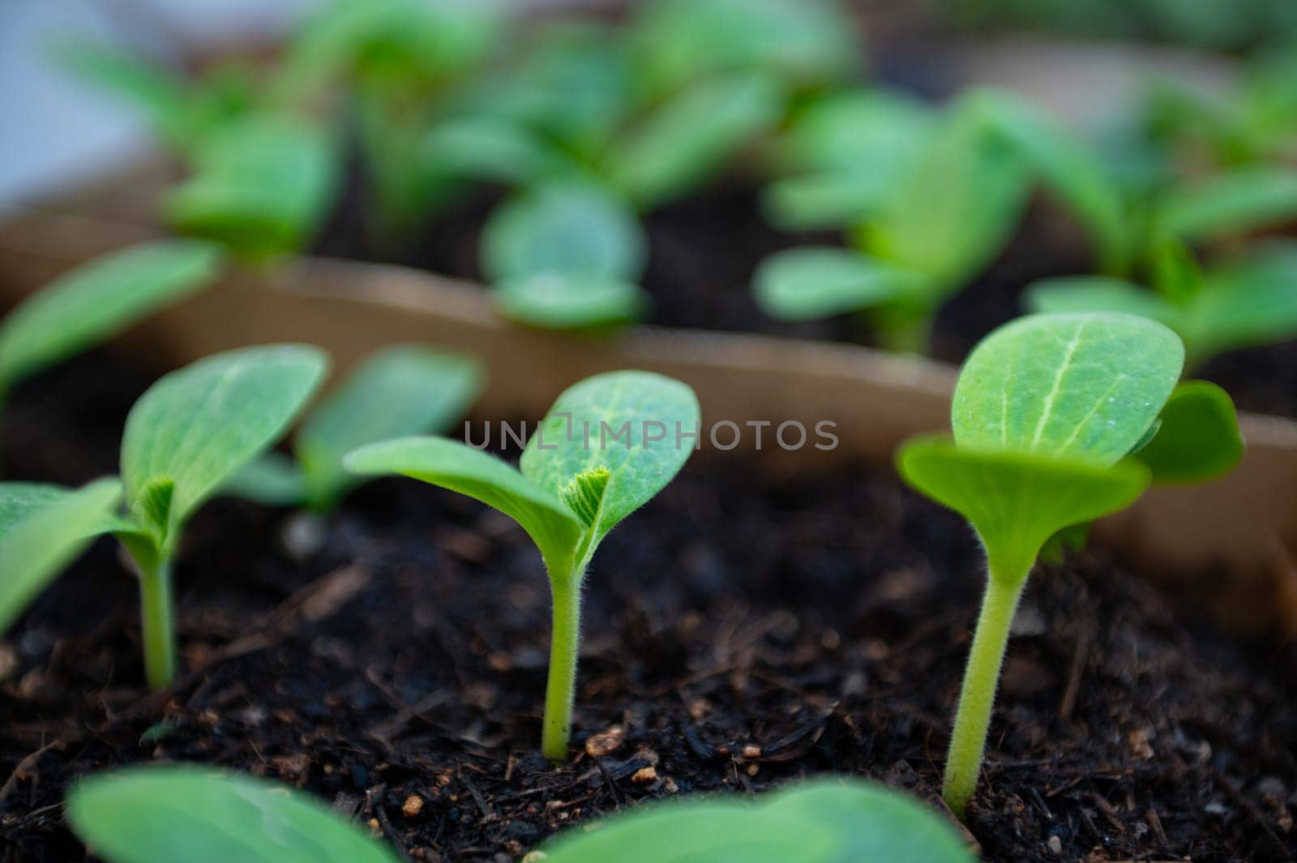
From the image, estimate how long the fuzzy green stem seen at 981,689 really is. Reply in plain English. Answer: At full length, the fuzzy green stem seen at 981,689 measures close to 3.4 cm.
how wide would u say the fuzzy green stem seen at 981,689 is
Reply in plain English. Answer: The real-world width of the fuzzy green stem seen at 981,689 is close to 0.4 cm.
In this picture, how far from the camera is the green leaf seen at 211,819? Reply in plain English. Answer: The green leaf seen at 211,819 sits 19.7 cm from the camera.
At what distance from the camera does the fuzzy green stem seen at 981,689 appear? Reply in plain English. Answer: The estimated depth of the fuzzy green stem seen at 981,689 from the camera is 24.0 cm.
